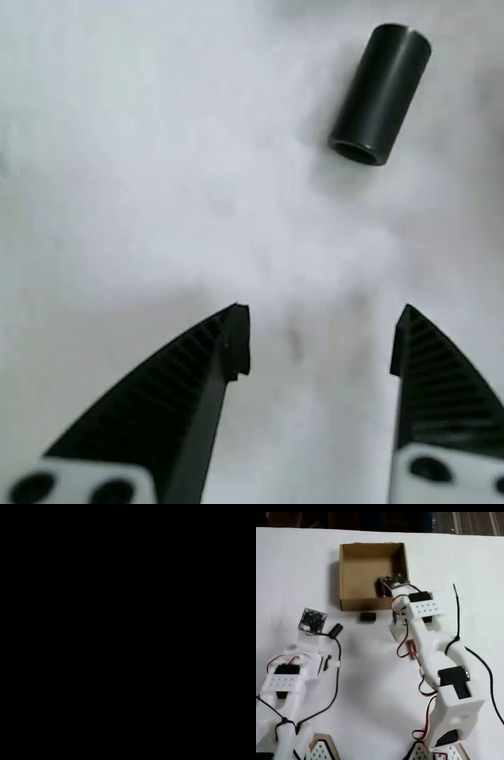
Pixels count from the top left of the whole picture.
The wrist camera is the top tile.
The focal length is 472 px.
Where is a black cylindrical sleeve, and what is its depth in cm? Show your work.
Pixel: (379, 94)
Opposite edges: (352, 81), (409, 105)
Size in pixels = √((409 − 352)² + (105 − 81)²) = 62 px
Actual size ≈ 1.7 cm
Distance = focal length × actual size ÷ size in pixels = 472 × 1.7 ÷ 62 = 12.9 cm
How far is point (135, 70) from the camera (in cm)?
15.9
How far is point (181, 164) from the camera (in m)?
0.153
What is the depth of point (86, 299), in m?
0.152
